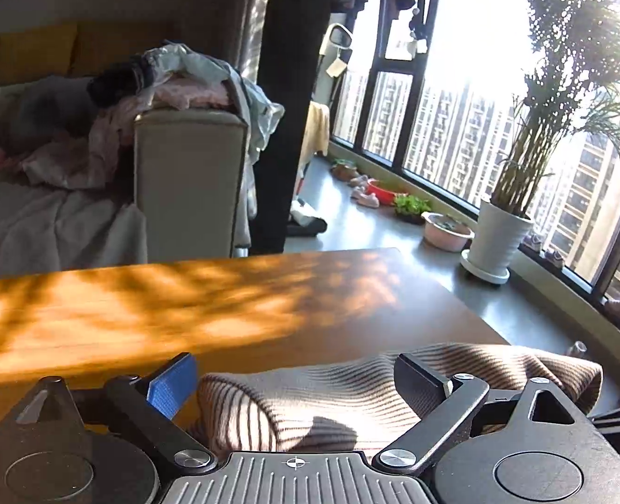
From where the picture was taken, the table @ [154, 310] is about 12.1 inches away.
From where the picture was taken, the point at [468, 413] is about 2.8 inches away.
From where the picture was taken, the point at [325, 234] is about 75.0 inches away.
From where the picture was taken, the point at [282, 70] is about 44.6 inches away.
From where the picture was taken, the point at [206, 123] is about 26.4 inches away.
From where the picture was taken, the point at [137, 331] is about 10.9 inches away.
